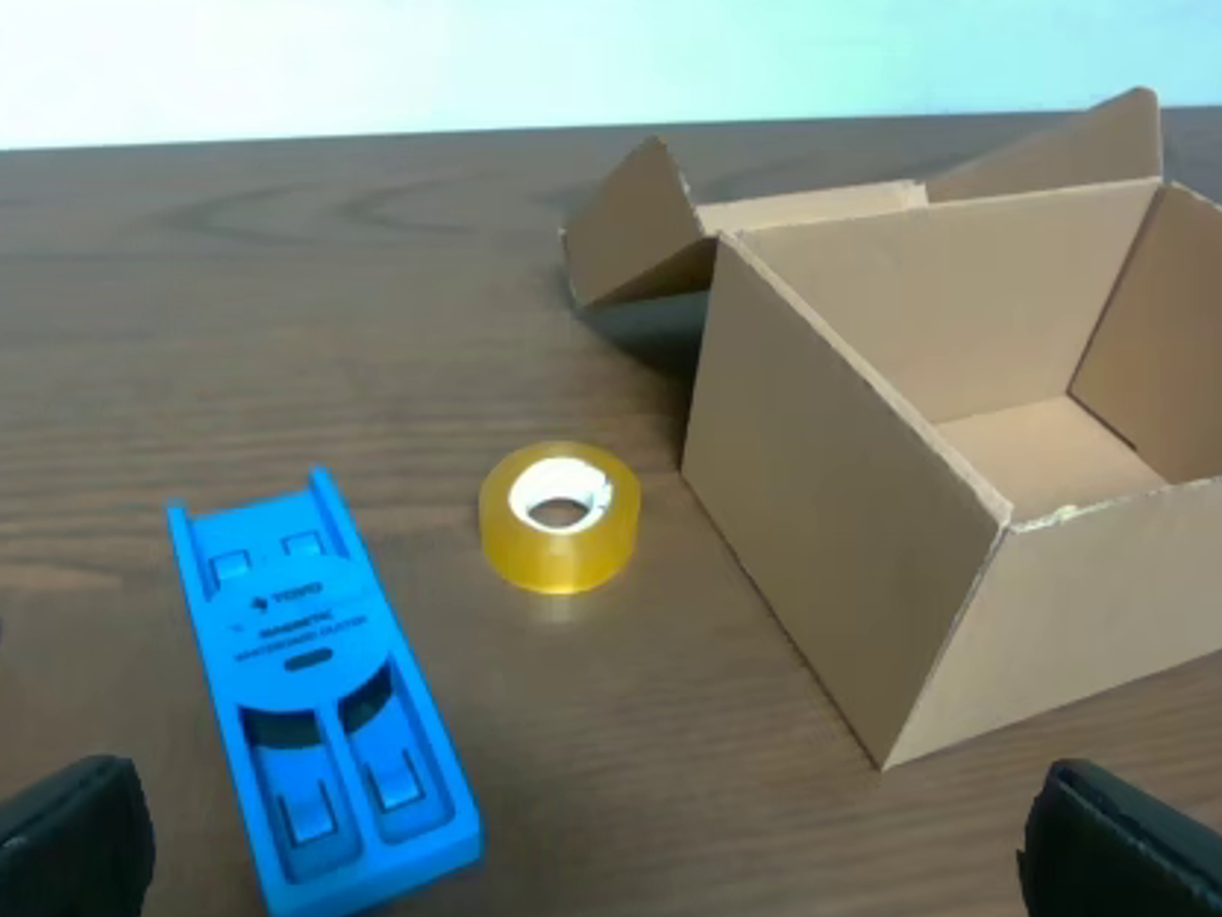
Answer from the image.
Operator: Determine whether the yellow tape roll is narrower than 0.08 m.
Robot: yes
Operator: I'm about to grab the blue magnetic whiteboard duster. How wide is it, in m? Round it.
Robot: I'd put it at 0.05 m.
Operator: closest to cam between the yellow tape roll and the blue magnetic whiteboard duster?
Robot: Should be the blue magnetic whiteboard duster.
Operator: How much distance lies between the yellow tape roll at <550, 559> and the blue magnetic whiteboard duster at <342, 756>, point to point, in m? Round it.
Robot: They're about 0.10 m apart.
